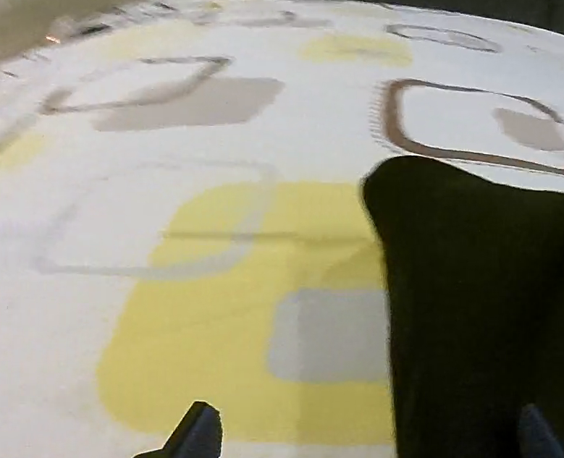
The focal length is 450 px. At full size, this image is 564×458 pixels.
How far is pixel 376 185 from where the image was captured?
22.1cm

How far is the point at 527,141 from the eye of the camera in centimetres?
41.9

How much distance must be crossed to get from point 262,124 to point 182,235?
18.6 centimetres

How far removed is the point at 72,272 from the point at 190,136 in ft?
0.655

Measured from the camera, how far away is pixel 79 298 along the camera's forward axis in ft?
0.798

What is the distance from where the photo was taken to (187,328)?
22.2cm

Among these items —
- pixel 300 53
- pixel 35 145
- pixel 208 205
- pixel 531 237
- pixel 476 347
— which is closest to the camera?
pixel 476 347

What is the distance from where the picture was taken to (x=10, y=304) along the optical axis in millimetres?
242

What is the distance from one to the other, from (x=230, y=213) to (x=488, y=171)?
223mm

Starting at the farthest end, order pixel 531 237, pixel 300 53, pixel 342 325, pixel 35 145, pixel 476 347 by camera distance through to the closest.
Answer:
1. pixel 300 53
2. pixel 35 145
3. pixel 342 325
4. pixel 531 237
5. pixel 476 347

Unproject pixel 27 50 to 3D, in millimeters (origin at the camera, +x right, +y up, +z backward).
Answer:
(-644, 451, -900)

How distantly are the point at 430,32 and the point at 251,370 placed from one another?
3.158ft

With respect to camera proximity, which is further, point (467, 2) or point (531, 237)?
point (467, 2)

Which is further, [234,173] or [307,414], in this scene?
[234,173]

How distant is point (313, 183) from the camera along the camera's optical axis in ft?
1.105

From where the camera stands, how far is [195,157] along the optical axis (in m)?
0.382

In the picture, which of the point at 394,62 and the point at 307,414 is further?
the point at 394,62

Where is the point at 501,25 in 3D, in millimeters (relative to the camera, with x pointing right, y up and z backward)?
(667, 692, -1212)

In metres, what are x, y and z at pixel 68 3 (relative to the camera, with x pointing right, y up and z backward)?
(-0.618, 0.634, -1.017)

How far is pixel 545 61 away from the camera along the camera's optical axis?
805 mm

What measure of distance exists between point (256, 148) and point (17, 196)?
22.7cm

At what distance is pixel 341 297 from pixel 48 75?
746 millimetres

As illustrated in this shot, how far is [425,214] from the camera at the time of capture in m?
0.182
